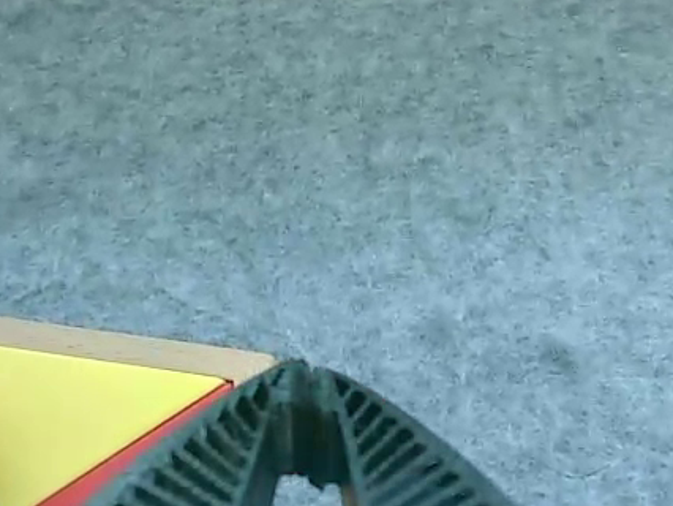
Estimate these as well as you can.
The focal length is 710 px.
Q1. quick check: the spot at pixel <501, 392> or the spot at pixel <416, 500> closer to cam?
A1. The spot at pixel <416, 500>

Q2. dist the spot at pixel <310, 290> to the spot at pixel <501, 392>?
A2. ~7 cm

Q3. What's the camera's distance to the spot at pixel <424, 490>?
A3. ~10 cm

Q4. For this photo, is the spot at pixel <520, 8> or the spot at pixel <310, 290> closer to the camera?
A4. The spot at pixel <310, 290>

